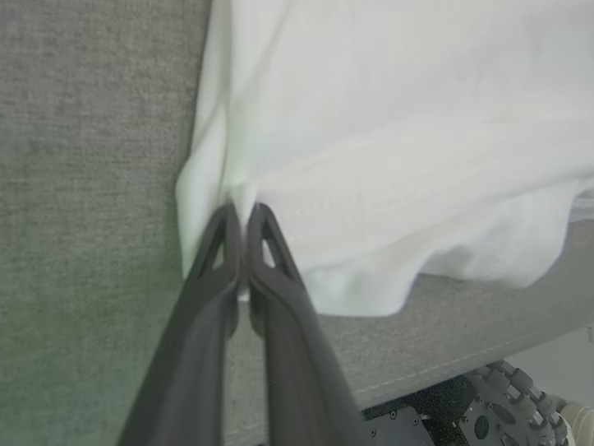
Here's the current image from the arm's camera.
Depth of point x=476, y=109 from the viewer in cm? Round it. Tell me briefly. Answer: I'd say 17 centimetres.
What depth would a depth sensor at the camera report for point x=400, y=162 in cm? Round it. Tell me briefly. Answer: I'd say 15 centimetres.
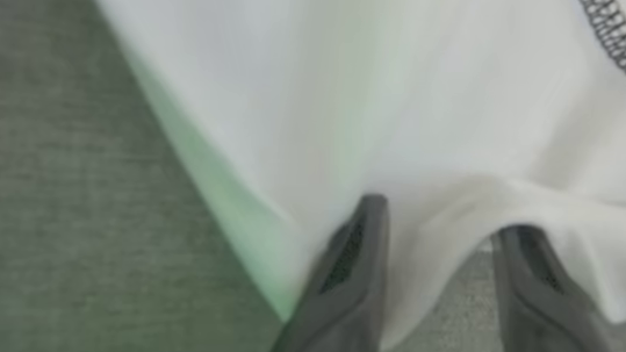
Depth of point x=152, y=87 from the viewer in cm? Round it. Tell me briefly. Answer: I'd say 10 centimetres.
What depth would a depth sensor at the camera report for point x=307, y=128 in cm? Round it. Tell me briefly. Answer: I'd say 10 centimetres.
